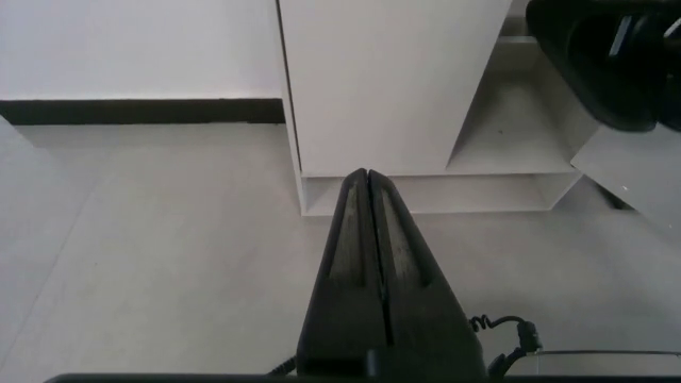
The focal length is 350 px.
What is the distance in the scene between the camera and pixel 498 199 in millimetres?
578

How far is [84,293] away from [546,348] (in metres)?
0.632

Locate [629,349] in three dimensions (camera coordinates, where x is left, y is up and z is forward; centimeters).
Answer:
(-39.8, -20.8, 47.0)

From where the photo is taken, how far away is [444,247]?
0.536 m

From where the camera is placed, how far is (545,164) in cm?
49.3

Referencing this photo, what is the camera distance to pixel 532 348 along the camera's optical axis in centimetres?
45.1

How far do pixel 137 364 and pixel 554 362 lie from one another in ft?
1.749

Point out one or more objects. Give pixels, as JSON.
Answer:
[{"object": "floor", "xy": [159, 245]}]

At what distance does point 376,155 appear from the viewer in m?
0.433

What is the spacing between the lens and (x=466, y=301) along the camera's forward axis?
0.491 m

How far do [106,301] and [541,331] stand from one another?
59.5 cm

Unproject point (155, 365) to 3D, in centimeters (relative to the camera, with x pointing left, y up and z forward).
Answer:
(23.0, -21.1, 43.2)

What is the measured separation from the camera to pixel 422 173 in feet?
1.554

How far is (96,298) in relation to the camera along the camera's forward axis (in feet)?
1.535

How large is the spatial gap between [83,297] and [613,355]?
2.351ft
